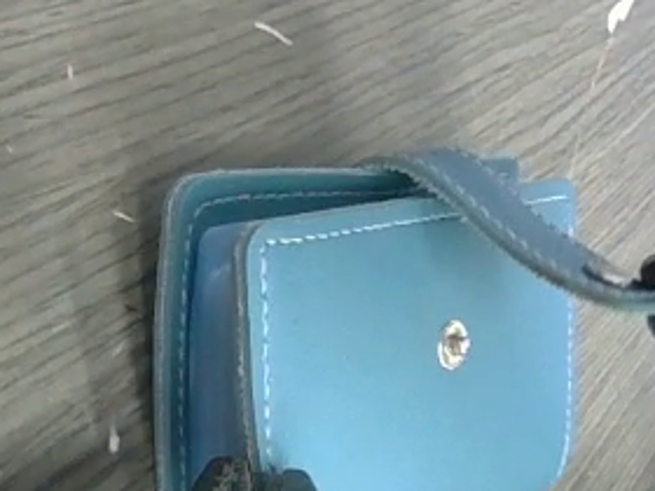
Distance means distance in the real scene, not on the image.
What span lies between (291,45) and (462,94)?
6.2 centimetres

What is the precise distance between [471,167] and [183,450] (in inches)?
2.74

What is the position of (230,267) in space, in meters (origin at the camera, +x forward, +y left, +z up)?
(0.139, 0.013, -0.003)

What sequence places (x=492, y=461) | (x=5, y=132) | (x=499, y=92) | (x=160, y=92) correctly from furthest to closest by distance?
(x=499, y=92)
(x=492, y=461)
(x=160, y=92)
(x=5, y=132)

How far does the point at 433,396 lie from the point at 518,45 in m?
0.116

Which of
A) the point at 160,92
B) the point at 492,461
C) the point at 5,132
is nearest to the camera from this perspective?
the point at 5,132

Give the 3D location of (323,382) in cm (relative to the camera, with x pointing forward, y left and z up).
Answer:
(15.0, 0.1, -2.1)

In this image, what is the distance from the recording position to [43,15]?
0.139 meters

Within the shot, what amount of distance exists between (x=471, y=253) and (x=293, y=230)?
0.046 m

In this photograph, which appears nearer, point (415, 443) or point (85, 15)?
point (85, 15)

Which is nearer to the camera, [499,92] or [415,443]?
[415,443]

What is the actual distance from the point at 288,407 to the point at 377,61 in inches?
3.44

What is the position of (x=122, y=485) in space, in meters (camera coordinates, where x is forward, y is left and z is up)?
(0.147, 0.031, -0.036)

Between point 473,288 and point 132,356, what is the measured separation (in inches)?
2.47

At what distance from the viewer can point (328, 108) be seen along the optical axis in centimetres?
19.3

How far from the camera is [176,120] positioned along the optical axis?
160 millimetres

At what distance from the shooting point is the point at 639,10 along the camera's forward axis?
326 mm

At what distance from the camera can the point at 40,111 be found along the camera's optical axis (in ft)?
0.454

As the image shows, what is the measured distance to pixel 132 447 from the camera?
0.149 m

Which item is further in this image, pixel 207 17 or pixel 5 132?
pixel 207 17

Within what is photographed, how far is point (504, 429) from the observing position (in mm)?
193

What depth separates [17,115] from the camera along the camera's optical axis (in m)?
0.135

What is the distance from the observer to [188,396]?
0.148 metres
